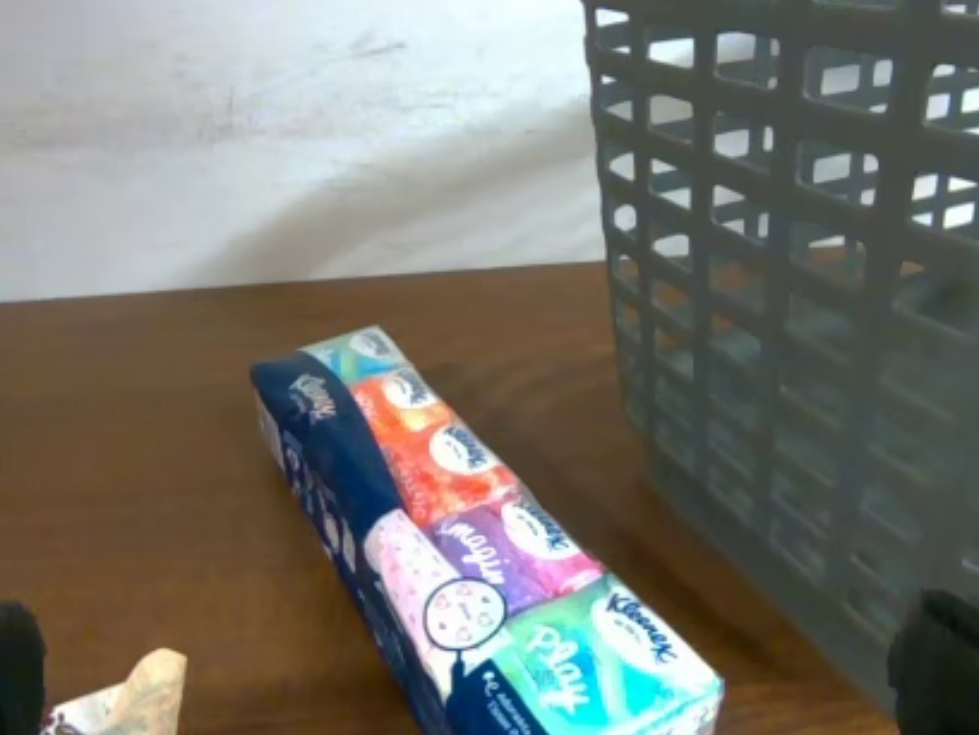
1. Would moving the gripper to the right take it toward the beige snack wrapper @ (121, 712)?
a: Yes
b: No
b
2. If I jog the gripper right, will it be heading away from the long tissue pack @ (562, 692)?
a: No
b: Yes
a
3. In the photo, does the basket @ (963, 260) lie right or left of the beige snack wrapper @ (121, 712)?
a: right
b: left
a
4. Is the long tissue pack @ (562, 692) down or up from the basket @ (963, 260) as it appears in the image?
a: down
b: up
a
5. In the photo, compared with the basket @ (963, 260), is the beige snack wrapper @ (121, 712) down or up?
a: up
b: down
b
